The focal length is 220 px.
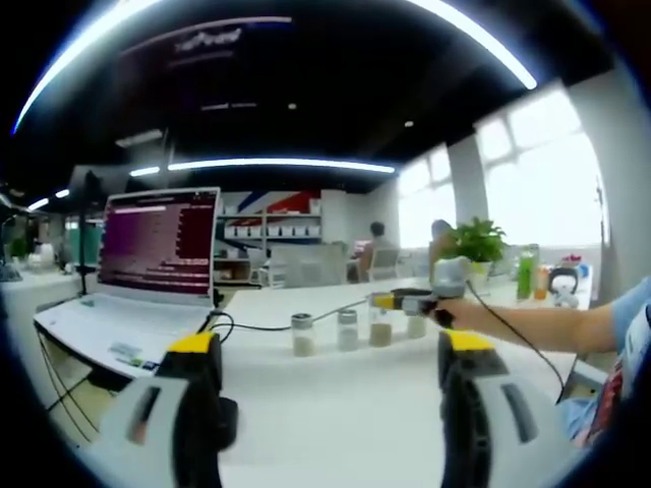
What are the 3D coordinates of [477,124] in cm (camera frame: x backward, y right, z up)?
(-216.8, 209.4, 166.4)

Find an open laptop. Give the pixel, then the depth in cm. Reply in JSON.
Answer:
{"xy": [153, 254], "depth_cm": 32.7}

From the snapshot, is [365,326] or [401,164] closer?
[365,326]

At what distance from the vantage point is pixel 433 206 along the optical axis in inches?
134.29

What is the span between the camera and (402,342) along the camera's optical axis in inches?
17.88

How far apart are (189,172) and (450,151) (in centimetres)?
535.5

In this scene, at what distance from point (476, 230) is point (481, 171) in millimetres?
2097

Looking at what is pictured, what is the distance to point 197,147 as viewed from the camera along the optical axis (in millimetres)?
2949

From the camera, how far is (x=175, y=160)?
3.07m

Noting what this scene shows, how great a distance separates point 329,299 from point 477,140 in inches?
118.58

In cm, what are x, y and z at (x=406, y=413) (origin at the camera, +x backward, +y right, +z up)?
(-21.1, 10.5, -24.1)

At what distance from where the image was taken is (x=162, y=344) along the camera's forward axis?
18.3 cm

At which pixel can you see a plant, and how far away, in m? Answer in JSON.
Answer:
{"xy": [475, 244], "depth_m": 0.900}

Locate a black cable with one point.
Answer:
[256,328]

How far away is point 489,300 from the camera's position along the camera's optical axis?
0.65 metres

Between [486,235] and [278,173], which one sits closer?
[486,235]

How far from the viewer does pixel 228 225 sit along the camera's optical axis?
15.722 ft

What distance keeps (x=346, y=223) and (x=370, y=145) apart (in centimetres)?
248.3

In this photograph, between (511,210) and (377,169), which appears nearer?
(511,210)

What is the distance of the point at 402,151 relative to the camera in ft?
12.30
